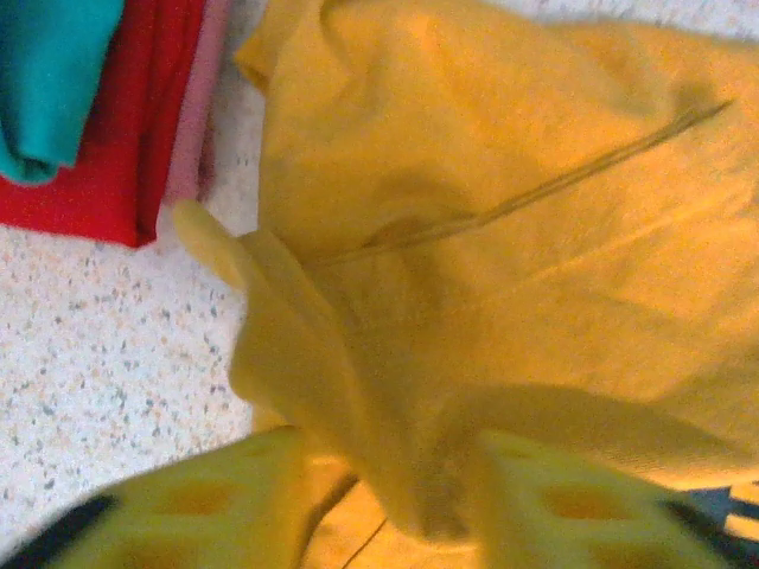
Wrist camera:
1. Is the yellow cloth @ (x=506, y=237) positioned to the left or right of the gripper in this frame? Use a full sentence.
Compared with the jaws, the yellow cloth @ (x=506, y=237) is off to the right.
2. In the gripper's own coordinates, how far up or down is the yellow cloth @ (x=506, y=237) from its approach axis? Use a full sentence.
The up/down offset of the yellow cloth @ (x=506, y=237) from the tool axis, in gripper coordinates, is 2.4 centimeters up.
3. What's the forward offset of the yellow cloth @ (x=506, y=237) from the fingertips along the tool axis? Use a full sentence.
In the gripper's forward direction, the gap from the tips to the yellow cloth @ (x=506, y=237) measures 5.9 centimeters.
